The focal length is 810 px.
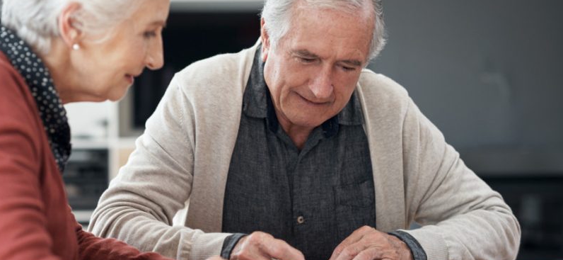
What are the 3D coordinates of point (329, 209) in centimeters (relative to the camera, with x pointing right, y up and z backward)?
(10, -17, -174)

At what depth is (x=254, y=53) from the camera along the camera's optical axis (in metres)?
1.83

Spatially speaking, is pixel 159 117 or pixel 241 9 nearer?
pixel 159 117

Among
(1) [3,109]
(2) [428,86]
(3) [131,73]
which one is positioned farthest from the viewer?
(2) [428,86]

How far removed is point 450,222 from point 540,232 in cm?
326

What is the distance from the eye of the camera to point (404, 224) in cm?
179

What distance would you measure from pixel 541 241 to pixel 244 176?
3358mm

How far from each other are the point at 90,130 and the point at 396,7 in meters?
1.97

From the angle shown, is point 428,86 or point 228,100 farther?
point 428,86

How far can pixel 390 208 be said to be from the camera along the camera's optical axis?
5.78ft

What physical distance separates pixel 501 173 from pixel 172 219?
313cm

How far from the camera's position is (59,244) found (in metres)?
1.03

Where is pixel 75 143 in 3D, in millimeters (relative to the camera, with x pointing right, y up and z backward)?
(-1185, -77, -4635)

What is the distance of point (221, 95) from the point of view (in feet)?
5.74

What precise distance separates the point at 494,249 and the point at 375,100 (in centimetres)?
42

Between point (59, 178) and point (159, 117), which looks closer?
point (59, 178)

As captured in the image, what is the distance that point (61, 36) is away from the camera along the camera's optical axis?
3.39 feet

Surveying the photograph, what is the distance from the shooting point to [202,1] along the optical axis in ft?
15.9

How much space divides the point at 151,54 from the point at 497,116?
13.6ft

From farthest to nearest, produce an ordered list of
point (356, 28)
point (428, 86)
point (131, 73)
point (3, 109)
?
1. point (428, 86)
2. point (356, 28)
3. point (131, 73)
4. point (3, 109)

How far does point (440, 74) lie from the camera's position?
195 inches

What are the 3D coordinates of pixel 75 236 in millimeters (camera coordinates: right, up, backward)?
(-284, -147, -1109)

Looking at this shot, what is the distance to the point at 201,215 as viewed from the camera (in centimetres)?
171
